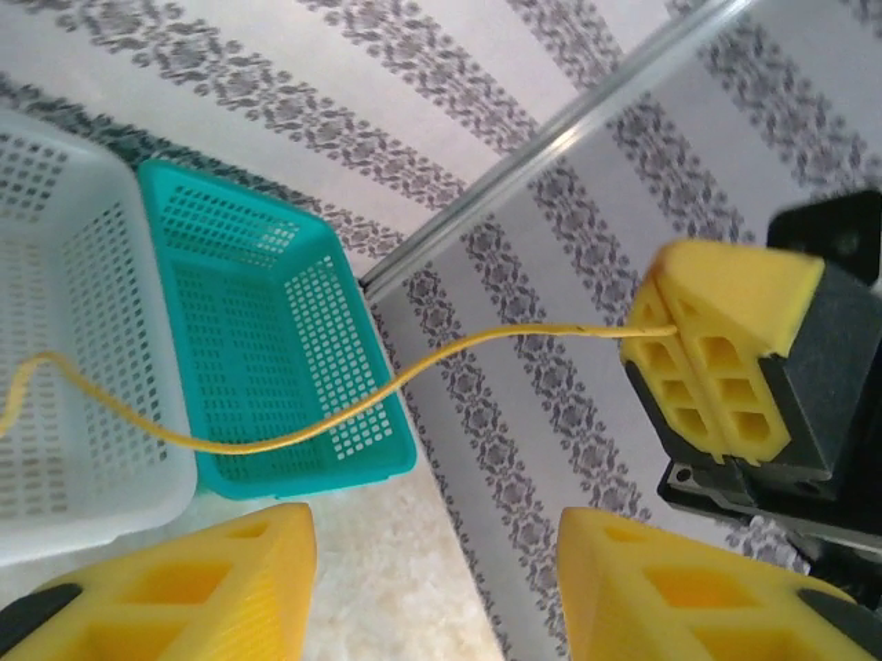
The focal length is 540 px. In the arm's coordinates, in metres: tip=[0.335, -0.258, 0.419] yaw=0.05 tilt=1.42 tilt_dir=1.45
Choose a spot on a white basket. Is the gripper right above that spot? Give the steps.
White basket: at (87, 478)
Where the gripper would land: below the picture
Error right in the picture ≈ 0.016 m
Error up in the picture ≈ 0.205 m
Picture right, in the arm's axes = (cos(yaw), sin(yaw)) = (cos(0.05), sin(0.05)) = (0.999, 0.050)
Picture up, in the arm's axes = (-sin(yaw), cos(yaw)) = (-0.050, 0.999)
Move = error right × picture right + error up × picture up = 0.016 × (0.999, 0.050) + 0.205 × (-0.050, 0.999) = (0.006, 0.206) m
New position = tip + move = (0.335, -0.258) + (0.006, 0.206) = (0.341, -0.052) m
Distance to move = √(0.006² + 0.206²) = 0.206 m
Lined up (within 0.02 m)? 0.206 ≥ 0.02, so no
